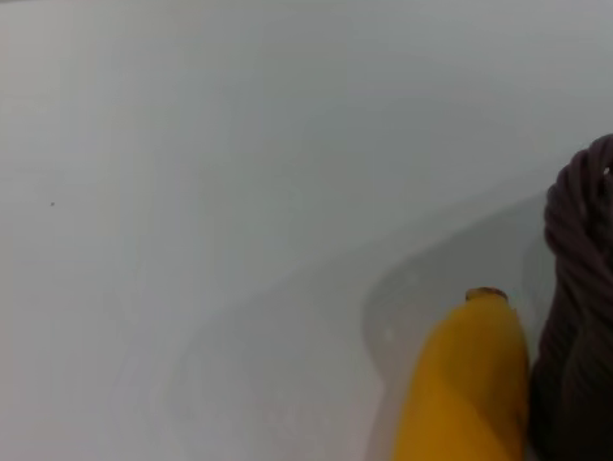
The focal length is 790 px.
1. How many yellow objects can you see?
I can see one yellow object.
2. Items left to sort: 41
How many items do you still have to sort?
I still have 41 items to sort.
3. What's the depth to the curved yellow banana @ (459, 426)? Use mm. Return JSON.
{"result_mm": 241}
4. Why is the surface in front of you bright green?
The surface isn't bright green; it is a pale grey or white.
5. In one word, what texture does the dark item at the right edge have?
Ribbed
